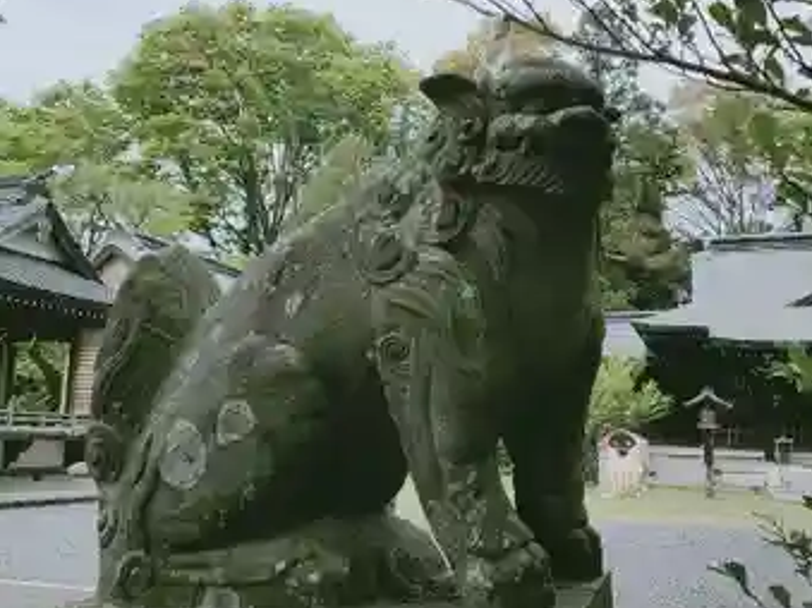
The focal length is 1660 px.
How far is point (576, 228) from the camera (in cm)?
257.6
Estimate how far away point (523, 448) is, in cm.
273.7
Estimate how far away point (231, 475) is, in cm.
263.9
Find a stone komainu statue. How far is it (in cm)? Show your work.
Pixel: (374, 377)
Opposite edges: (125, 602), (609, 161)
Size in pixels = sqrt((609 - 125)^2 + (602 - 161)^2) = 655 px
Physical size ≈ 104.0 cm
Depth = focal length * physical size / size in pixels = 1660 * 104.0 / 655 = 263.6 cm
